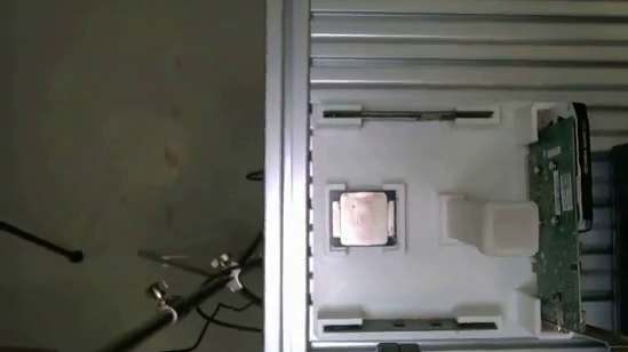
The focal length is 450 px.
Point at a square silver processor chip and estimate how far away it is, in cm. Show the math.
Position in the image: (364, 216)
Edge pixels: (332, 218), (394, 218)
Span in pixels = 394 - 332 = 62 px
Real span ≈ 4.9 cm
Distance from the camera = focal length × real span / span in pixels = 450 × 4.9 / 62 = 35.6 cm
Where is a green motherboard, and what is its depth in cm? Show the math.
Position in the image: (553, 154)
Edge pixels: (551, 125), (559, 327)
Span in pixels = √((559 - 551)² + (327 - 125)²) = 202 px
Real span ≈ 14.6 cm
Distance from the camera = focal length × real span / span in pixels = 450 × 14.6 / 202 = 32.5 cm
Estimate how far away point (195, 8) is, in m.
1.238
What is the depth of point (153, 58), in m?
1.233
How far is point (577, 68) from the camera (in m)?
0.387
